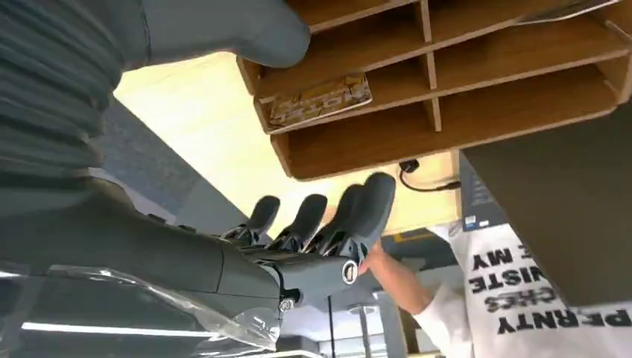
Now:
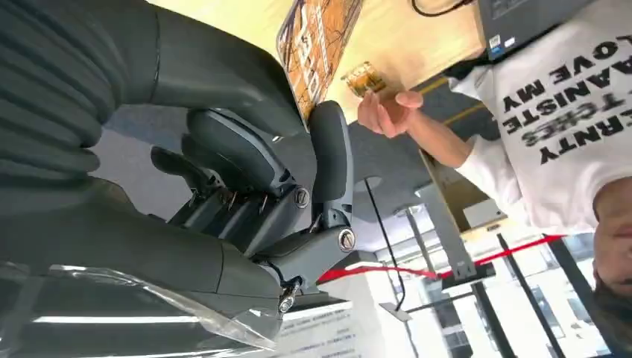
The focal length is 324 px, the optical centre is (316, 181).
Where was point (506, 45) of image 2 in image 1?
[480, 225]
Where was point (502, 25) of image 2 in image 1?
[479, 211]
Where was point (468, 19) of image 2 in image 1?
[449, 199]
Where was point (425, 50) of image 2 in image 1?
[405, 211]
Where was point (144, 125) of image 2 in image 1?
[120, 162]
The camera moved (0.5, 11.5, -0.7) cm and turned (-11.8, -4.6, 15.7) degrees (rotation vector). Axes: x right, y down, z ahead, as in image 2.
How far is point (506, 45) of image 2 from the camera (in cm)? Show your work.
In image 1: (480, 225)
Lens distortion: small
Corrected for the turn = (480, 225) rotated by (11.8, 4.6, -15.7) degrees = (512, 107)
Parallax in y = 107 - 45 = 62 px
Pixels from centre = 107 - 181 = -74 px
Depth = (focal length * move down - pixels from centre * move ahead) / parallax = (324 * 11.5 - (-74) * (-0.7)) / 62 = (3726 - 51.8) / 62 = 3674.2 / 62 = 59.3 cm
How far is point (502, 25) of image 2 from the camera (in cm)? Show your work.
In image 1: (479, 211)
Lens distortion: small
Corrected for the turn = (479, 211) rotated by (11.8, 4.6, -15.7) degrees = (509, 93)
Parallax in y = 93 - 25 = 68 px
Pixels from centre = 93 - 181 = -88 px
Depth = (focal length * move down - pixels from centre * move ahead) / parallax = (324 * 11.5 - (-88) * (-0.7)) / 68 = (3726 - 61.6) / 68 = 3664.4 / 68 = 53.9 cm
